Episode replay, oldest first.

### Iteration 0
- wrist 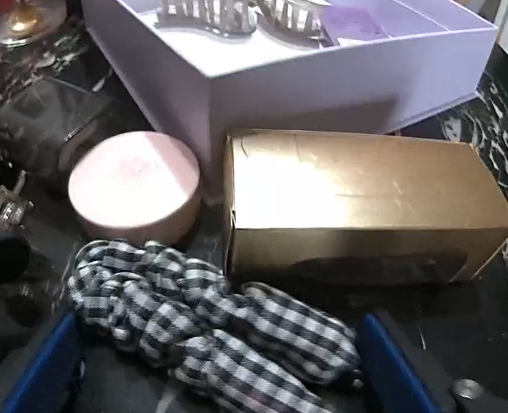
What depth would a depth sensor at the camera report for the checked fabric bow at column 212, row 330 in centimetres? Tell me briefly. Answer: Roughly 10.2cm.
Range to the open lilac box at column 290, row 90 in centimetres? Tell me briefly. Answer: Maybe 12.9cm.
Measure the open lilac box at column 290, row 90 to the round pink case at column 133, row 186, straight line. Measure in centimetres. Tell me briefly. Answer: roughly 6.6cm

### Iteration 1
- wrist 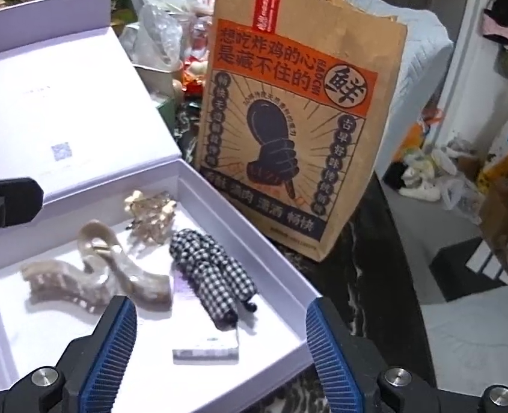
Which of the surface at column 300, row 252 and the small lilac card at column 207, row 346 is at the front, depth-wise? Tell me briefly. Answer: The small lilac card at column 207, row 346 is closest.
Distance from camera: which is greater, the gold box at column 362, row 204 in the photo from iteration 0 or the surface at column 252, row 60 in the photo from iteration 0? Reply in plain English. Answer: Looks like the surface at column 252, row 60 in the photo from iteration 0.
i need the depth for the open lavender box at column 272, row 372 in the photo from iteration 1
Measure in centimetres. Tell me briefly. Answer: I'd estimate 22.3cm.
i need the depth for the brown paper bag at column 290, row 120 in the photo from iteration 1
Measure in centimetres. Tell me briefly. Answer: About 30.1cm from the camera.
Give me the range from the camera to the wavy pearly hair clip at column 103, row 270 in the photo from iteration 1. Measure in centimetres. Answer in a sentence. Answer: The camera is 27.1cm from the wavy pearly hair clip at column 103, row 270 in the photo from iteration 1.
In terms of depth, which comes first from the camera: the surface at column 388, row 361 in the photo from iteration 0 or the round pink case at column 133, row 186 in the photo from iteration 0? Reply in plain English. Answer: The surface at column 388, row 361 in the photo from iteration 0, by the look of it.
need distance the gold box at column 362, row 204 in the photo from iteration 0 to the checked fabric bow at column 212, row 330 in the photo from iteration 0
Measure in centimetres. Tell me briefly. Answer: I get 5.6cm.
